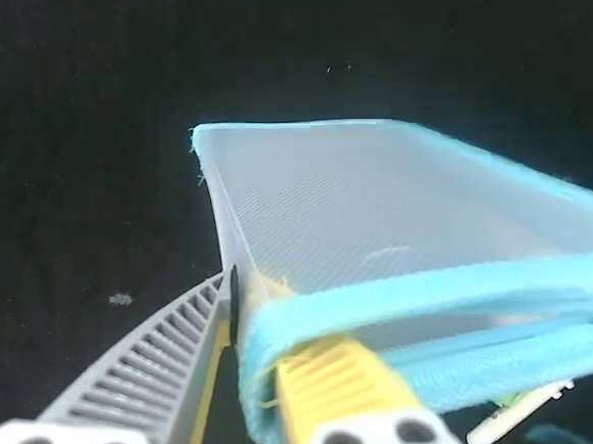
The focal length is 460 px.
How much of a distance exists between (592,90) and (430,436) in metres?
0.354

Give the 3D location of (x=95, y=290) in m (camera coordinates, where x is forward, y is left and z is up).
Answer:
(0.289, 0.125, -0.043)

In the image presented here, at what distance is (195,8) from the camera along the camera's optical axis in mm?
322

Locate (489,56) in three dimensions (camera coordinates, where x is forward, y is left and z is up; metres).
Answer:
(0.338, -0.138, 0.118)

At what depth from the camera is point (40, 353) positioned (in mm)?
281

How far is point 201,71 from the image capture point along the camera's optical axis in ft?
1.037

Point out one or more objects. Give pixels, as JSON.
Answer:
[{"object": "pouch", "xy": [376, 210]}]

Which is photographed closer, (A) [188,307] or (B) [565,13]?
(A) [188,307]

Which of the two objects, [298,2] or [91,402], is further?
[298,2]

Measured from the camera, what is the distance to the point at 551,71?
34.1 cm

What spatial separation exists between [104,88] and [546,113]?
30.6 centimetres

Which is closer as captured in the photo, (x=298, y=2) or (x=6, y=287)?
(x=6, y=287)

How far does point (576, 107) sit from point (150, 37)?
30.4 cm

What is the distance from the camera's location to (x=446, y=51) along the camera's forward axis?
1.101 feet

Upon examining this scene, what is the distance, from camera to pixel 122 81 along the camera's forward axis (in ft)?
1.016

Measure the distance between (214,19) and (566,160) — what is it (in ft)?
0.868

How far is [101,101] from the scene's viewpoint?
306mm

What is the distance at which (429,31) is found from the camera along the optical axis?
33.7 cm
